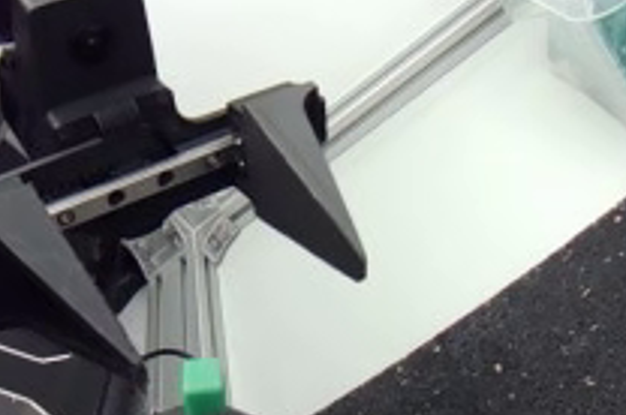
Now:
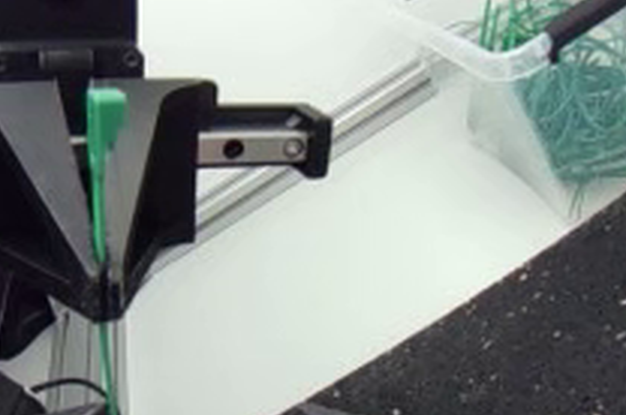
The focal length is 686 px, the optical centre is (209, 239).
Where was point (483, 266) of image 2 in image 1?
[576, 206]
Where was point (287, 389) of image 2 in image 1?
[387, 345]
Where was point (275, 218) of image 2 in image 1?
[366, 159]
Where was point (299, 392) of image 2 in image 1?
[400, 348]
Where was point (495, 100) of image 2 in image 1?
[574, 34]
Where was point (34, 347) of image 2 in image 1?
[130, 312]
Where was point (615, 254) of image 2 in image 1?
out of view
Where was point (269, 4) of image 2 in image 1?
out of view
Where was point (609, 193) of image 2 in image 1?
out of view
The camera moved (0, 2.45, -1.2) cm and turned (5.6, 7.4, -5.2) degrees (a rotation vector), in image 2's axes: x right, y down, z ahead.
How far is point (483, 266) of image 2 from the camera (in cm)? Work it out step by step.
Match in image 1: (576, 206)
Lens distortion: too large to triangulate
Depth ≈ 52.5 cm
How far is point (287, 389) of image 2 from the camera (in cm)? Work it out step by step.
Match in image 1: (387, 345)
Lens distortion: small
Corrected for the turn = (387, 345) rotated by (-5.6, -7.4, 5.2) degrees = (285, 423)
Disparity in y = 423 - 389 = 34 px
Pixels from centre = 423 - 239 = 184 px
Depth = (focal length × move down - pixels from centre × move ahead) / disparity = (686 × 2.45 - 184 × (-1.2)) / 34 = (1680.7 - (-220.8)) / 34 = 1901.5 / 34 = 55.9 cm
